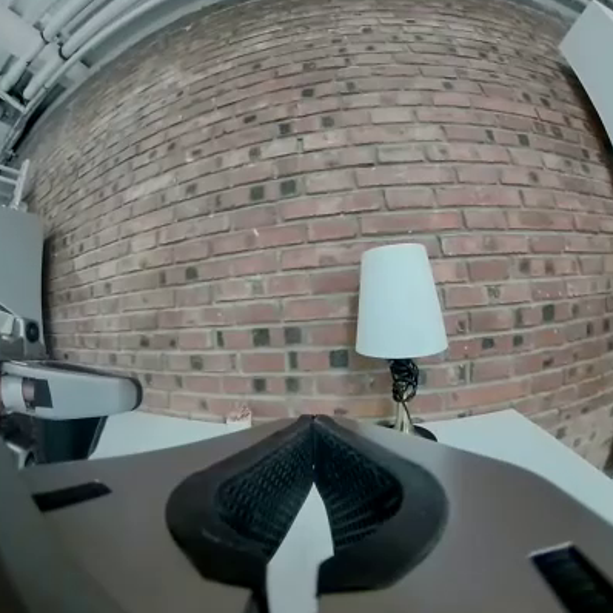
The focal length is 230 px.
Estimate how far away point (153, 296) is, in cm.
59.8
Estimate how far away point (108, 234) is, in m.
0.64
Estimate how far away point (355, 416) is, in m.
0.51
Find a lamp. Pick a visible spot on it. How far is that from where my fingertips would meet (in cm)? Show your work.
Where the fingertips would meet: pixel (298, 410), depth ≈ 10.7 cm
Lamp: pixel (401, 305), depth ≈ 33.7 cm
Forward = object depth − fingertip depth = 33.7 − 10.7 = 23.0 cm
Right of the fingertips ≈ 14.0 cm
Down from the fingertips ≈ -4.6 cm
Distance = √(forward² + right² + down²) = √(23.0² + 14.0² + (-4.6)²) = 27.3 cm
